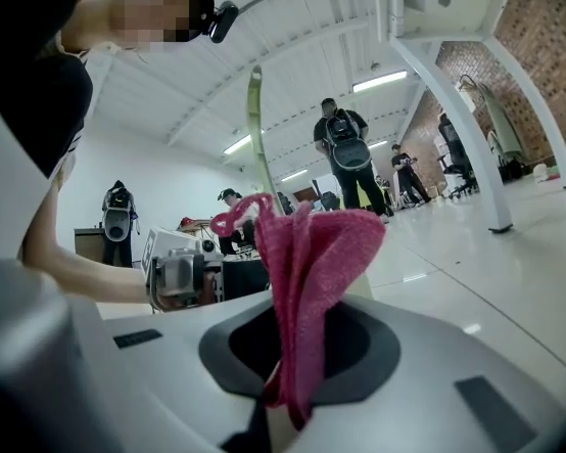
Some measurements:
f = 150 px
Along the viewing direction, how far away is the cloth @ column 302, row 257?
That's 3.1 in.
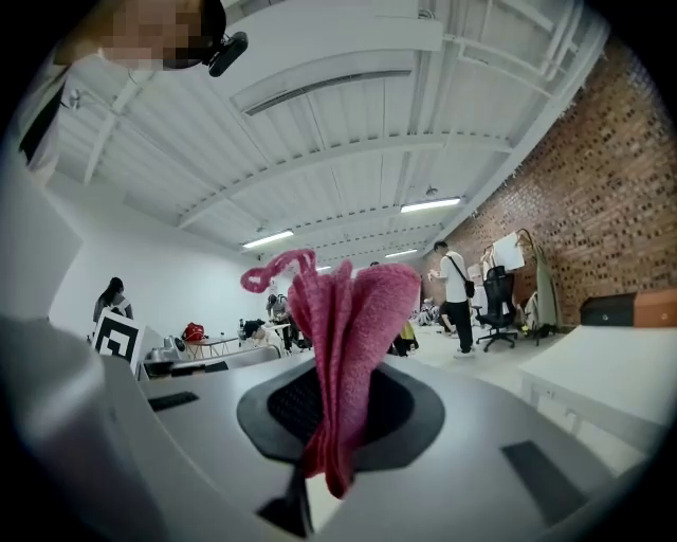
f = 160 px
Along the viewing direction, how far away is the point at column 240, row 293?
That's 146.6 in.
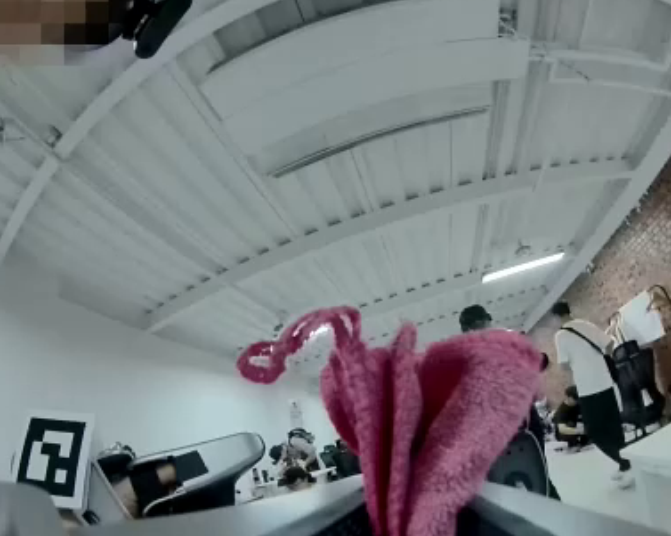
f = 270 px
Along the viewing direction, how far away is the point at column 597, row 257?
That's 105.4 in.
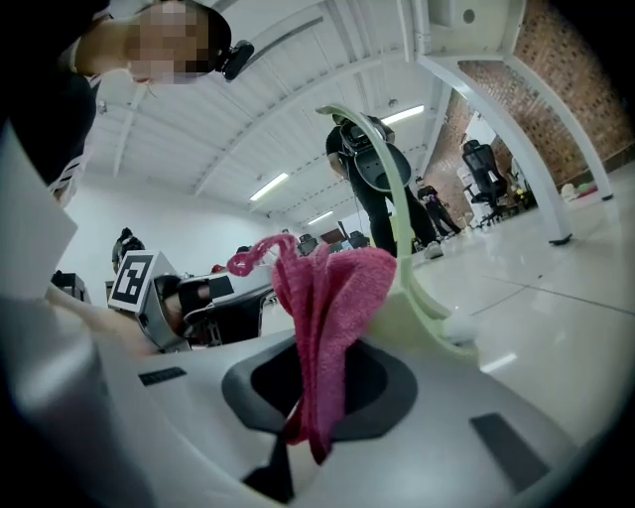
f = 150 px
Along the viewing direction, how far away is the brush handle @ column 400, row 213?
That's 5.5 in.
